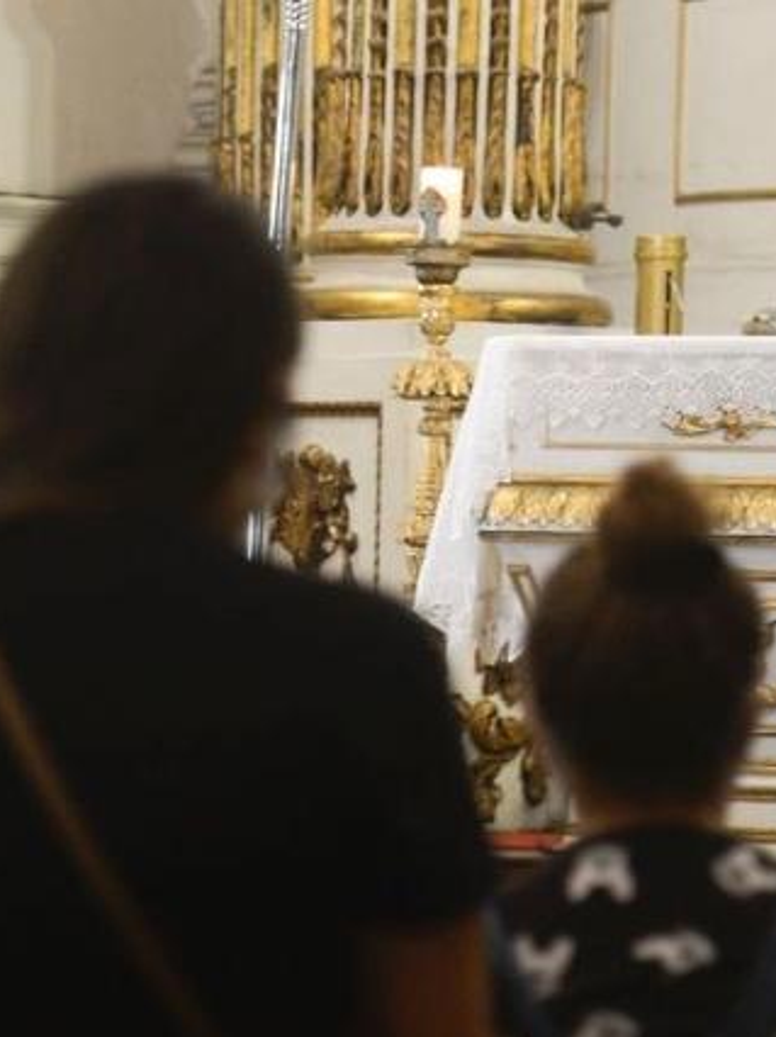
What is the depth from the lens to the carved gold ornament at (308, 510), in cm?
1816.9
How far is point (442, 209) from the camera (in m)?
15.30
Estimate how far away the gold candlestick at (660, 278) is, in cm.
1726.4
